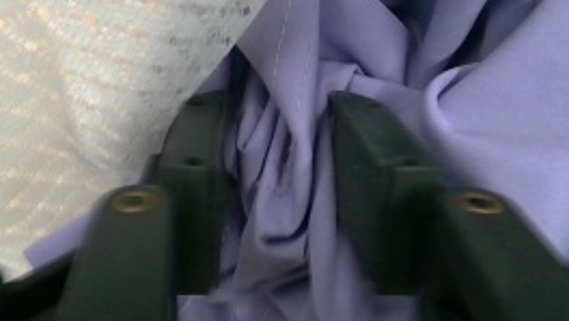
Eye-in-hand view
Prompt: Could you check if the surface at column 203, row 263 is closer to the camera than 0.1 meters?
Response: Yes.

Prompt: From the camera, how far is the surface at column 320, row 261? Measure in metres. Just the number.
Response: 0.094

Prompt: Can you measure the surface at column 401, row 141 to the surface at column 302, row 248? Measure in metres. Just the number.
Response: 0.031

